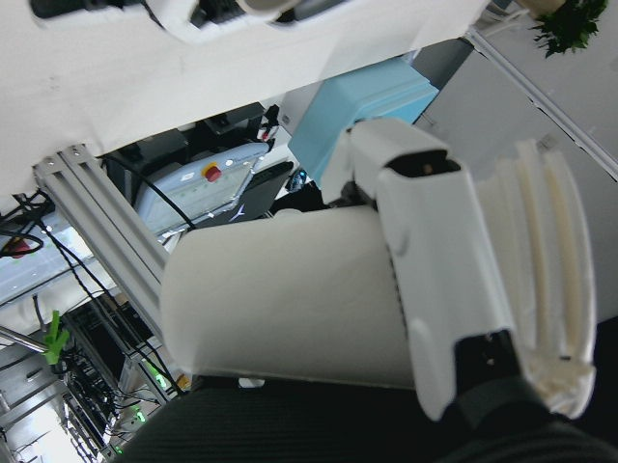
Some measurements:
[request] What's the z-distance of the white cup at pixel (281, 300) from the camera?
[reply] approx. 11.3 centimetres
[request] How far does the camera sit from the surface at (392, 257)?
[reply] approx. 9.8 centimetres
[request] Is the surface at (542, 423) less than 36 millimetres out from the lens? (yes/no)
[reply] no
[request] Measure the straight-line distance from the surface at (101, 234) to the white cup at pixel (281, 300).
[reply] approx. 45.3 centimetres
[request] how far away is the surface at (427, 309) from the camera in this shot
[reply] approx. 8.9 centimetres
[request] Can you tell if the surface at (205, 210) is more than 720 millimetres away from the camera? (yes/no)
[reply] yes
